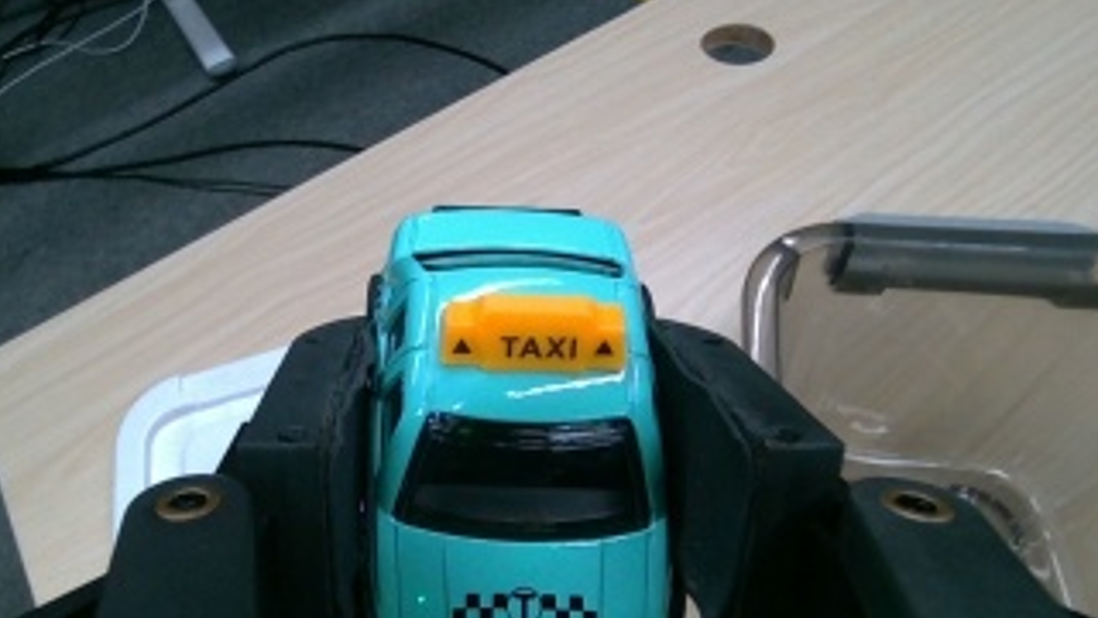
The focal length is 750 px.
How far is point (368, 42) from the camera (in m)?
1.667
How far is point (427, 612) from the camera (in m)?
0.086
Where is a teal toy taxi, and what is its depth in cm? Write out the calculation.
Location: (519, 523)
Opposite edges: (372, 463), (659, 448)
Span in pixels = √((659 - 372)² + (463 - 448)²) = 287 px
Real span ≈ 3.5 cm
Distance from the camera = focal length × real span / span in pixels = 750 × 3.5 / 287 = 9.1 cm
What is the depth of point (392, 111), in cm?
151.1
